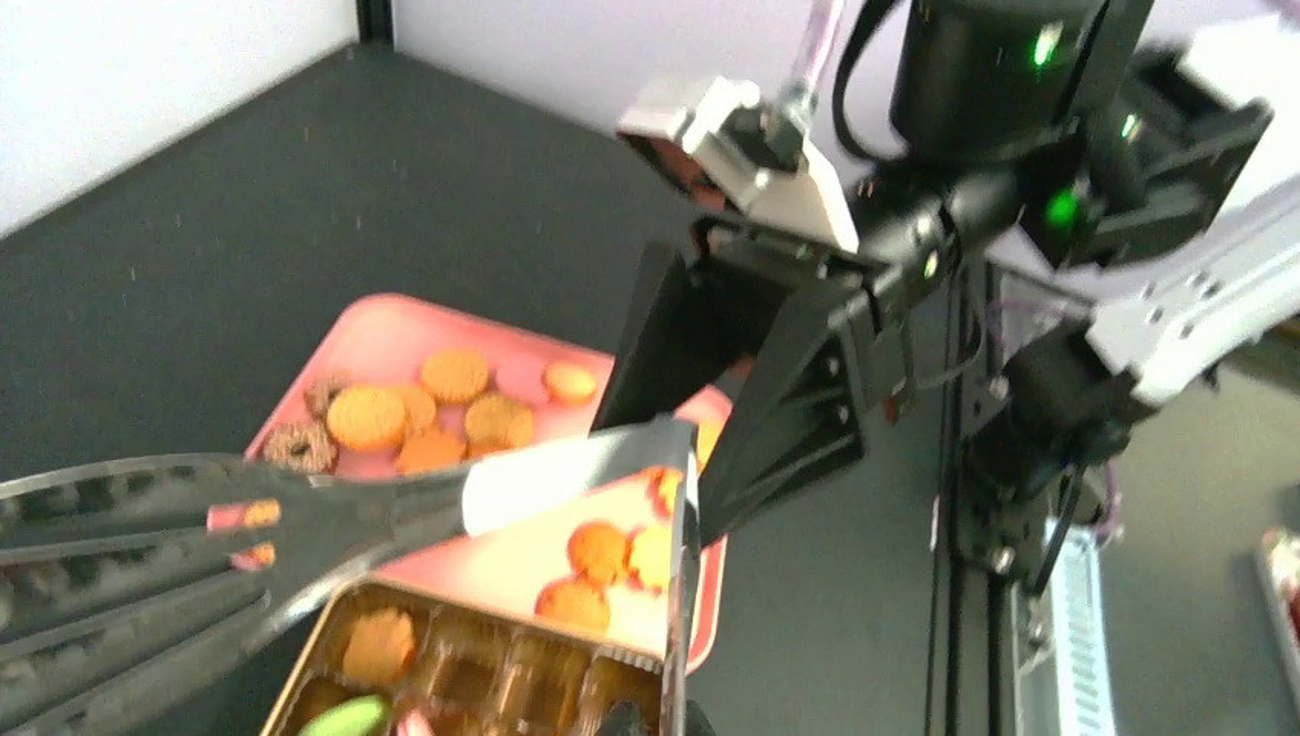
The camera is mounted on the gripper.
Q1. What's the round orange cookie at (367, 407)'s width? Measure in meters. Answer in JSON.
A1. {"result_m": 0.05}

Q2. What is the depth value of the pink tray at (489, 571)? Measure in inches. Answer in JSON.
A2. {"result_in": 16}

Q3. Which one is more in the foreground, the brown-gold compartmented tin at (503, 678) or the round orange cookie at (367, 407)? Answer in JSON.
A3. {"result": "brown-gold compartmented tin"}

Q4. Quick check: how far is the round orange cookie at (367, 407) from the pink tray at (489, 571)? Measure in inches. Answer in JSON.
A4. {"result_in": 5}

